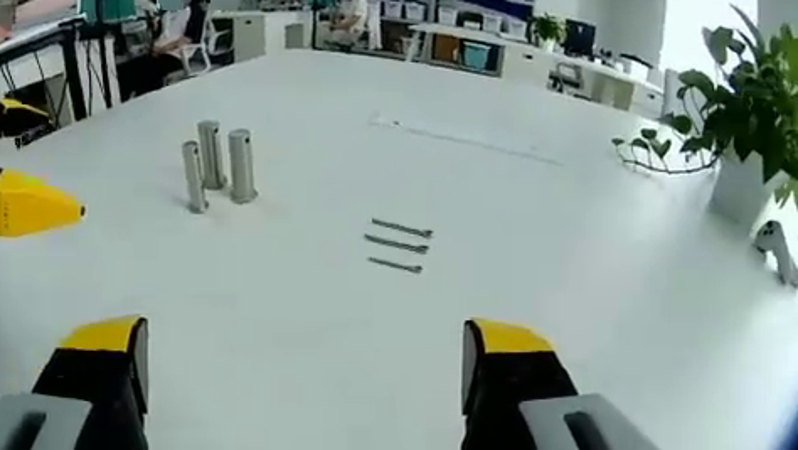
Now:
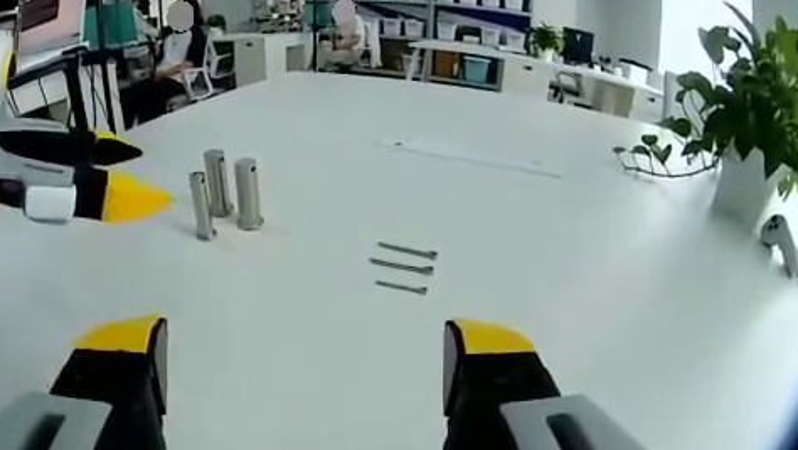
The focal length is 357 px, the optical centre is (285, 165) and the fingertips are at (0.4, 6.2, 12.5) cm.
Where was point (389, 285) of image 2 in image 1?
[382, 263]
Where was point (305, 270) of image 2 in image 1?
[298, 245]
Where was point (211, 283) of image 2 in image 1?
[203, 258]
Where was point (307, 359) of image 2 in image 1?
[299, 337]
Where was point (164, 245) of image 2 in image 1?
[156, 217]
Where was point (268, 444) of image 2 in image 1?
[261, 428]
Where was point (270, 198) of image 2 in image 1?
[264, 171]
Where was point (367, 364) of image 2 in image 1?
[360, 343]
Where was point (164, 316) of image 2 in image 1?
[144, 314]
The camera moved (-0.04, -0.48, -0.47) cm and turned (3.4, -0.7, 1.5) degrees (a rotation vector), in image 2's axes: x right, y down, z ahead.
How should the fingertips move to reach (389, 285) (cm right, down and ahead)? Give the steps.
Same point in image 1: (382, 263)
Lens distortion: small
Without the rotation = (382, 263) rotated by (-3.4, 0.7, -1.5) degrees = (391, 284)
Shift in x = 391 - 389 = 2 px, too small to triangulate
Depth ≈ 24.8 cm
Right of the camera ≈ 7.8 cm
Down from the camera ≈ 8.9 cm
From the fingertips = (right, down, depth) - fingertips = (7.8, 8.9, 24.8) - (0.4, 6.2, 12.5) = (7.4, 2.7, 12.3) cm
Would closing now pinch that exact spot? no
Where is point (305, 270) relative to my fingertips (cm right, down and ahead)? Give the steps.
Same point in image 1: (298, 245)
Lens distortion: small
Without the rotation = (298, 245) rotated by (-3.4, 0.7, -1.5) degrees = (305, 267)
Shift in y = 267 - 270 = -3 px, too small to triangulate
Depth ≈ 27.1 cm
Right of the camera ≈ 1.5 cm
Down from the camera ≈ 8.2 cm
From the fingertips = (right, down, depth) - fingertips = (1.5, 8.2, 27.1) - (0.4, 6.2, 12.5) = (1.1, 2.0, 14.6) cm
Would closing now pinch that exact spot? no
